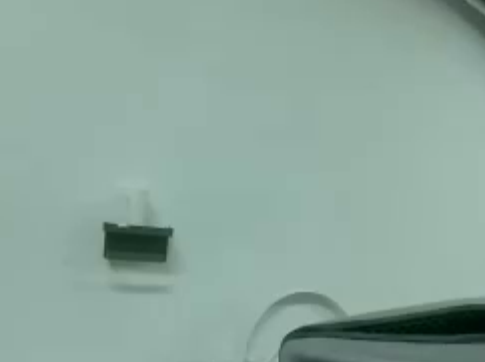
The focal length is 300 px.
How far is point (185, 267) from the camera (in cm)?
85.8
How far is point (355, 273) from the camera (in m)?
1.04
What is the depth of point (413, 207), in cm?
114.2
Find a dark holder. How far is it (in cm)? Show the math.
Position in the image: (123, 241)
Edges: (105, 242), (167, 242)
Apparent size = 167 − 105 = 62 px
Real size ≈ 16.9 cm
Distance = focal length × real size / apparent size = 300 × 16.9 / 62 = 81.8 cm
